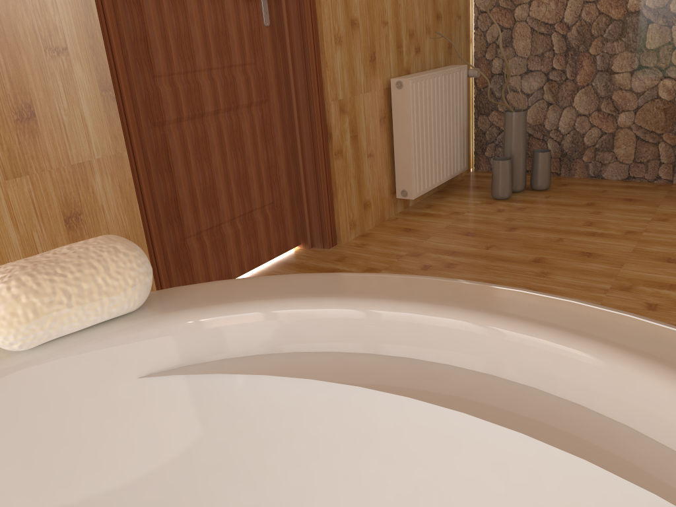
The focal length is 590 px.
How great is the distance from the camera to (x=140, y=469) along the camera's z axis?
0.60 m

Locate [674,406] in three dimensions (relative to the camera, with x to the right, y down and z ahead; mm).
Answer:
(239, 108, 415)

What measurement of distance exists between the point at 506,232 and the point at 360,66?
102 cm

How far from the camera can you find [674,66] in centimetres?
301

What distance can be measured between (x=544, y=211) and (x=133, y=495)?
2.71 m

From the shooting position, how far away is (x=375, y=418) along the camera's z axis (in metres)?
0.59

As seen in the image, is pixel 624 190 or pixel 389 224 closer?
pixel 389 224

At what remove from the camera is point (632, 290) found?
2.06 metres

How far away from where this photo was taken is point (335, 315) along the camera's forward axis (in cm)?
58

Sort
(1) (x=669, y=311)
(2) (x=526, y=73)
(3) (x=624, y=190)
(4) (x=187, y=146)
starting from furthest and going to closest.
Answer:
1. (2) (x=526, y=73)
2. (3) (x=624, y=190)
3. (4) (x=187, y=146)
4. (1) (x=669, y=311)

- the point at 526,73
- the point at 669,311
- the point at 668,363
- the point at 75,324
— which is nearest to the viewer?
the point at 668,363

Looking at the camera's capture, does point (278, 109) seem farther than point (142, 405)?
Yes

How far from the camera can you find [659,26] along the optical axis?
299 centimetres

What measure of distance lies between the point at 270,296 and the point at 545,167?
2955 mm

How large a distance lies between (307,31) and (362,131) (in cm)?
55

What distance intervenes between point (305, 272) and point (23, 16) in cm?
138

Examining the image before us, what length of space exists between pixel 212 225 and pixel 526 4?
2.27 m

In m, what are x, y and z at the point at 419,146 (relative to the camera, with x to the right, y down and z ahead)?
(0.41, -0.54, 2.97)

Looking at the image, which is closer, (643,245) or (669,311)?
(669,311)

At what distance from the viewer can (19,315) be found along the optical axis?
0.49 metres

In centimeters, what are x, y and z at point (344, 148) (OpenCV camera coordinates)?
(3, -47, 265)

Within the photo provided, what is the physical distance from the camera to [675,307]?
192cm

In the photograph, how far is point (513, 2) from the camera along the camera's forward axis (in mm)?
3350
